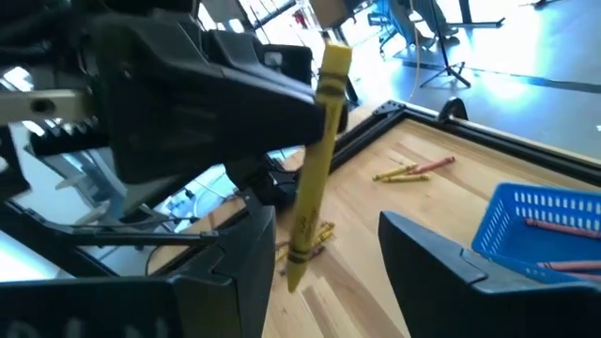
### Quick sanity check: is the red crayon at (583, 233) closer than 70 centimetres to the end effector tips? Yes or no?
Yes

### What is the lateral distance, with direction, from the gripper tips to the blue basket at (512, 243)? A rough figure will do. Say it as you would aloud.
Right: twenty-five centimetres

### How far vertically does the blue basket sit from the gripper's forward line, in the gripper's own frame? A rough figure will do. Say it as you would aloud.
Down: seventeen centimetres

